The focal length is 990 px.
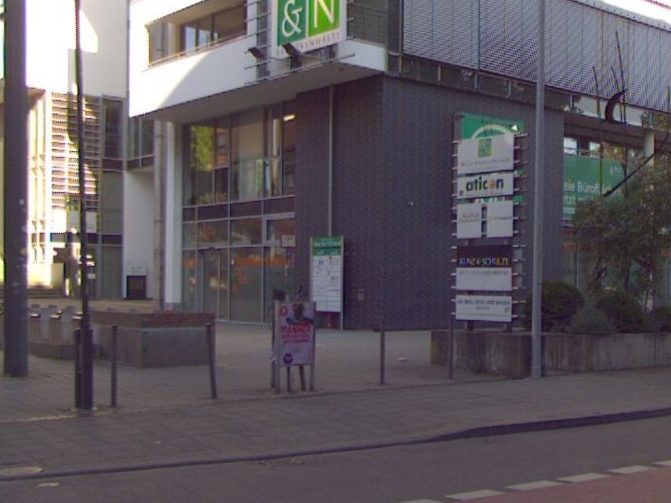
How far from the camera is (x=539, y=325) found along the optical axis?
1650cm

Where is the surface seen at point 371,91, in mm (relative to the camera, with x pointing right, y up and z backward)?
(918, 3873, -25170)

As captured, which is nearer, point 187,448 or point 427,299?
point 187,448

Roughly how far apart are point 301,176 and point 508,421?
52.6 ft

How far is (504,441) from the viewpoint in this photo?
35.6 ft

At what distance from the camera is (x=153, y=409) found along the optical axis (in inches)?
475

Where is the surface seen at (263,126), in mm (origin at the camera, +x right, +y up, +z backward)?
(-2078, 3507, -29309)

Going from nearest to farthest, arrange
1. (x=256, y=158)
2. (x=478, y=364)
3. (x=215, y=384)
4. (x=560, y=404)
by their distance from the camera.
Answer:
1. (x=560, y=404)
2. (x=215, y=384)
3. (x=478, y=364)
4. (x=256, y=158)

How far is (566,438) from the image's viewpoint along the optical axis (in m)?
11.0

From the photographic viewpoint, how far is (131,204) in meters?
46.7

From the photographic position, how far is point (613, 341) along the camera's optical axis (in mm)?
18041

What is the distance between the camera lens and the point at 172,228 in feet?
107

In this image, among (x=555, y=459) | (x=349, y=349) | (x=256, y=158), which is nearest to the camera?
(x=555, y=459)

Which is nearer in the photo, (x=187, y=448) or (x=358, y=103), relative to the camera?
(x=187, y=448)

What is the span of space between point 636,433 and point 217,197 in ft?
70.3

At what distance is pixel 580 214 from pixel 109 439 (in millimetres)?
12515

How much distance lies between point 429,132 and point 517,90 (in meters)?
3.61

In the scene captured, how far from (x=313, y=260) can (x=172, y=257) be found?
25.7 feet

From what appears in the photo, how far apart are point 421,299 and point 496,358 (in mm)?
8622

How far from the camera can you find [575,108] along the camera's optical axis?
3016 cm

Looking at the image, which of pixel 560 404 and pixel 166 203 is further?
pixel 166 203

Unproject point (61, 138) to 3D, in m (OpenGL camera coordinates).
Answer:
(-12.05, 4.74, -44.58)

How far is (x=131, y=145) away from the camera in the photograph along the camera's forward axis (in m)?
46.8
